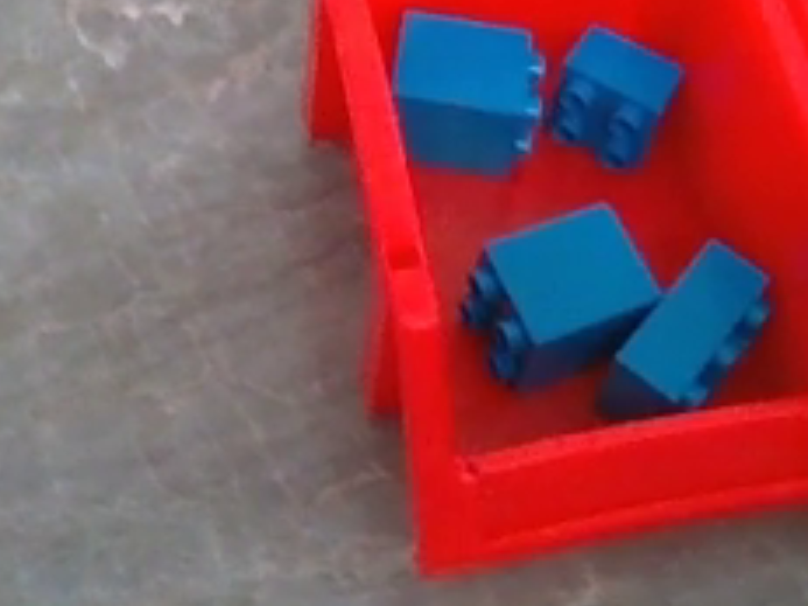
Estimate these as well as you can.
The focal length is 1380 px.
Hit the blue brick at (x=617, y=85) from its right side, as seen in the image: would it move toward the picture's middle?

yes

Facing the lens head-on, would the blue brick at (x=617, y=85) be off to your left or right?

left

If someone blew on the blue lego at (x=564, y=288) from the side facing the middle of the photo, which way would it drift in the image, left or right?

right

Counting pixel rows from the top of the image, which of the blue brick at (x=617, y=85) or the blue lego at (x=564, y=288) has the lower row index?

the blue brick

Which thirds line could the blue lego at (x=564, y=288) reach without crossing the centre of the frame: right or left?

right

